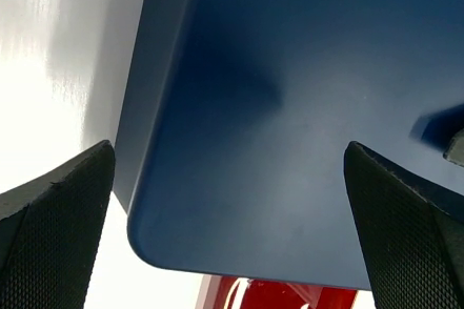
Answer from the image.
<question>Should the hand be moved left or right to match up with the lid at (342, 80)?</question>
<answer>Right.</answer>
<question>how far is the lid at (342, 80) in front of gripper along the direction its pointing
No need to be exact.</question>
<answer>0.03 meters.</answer>
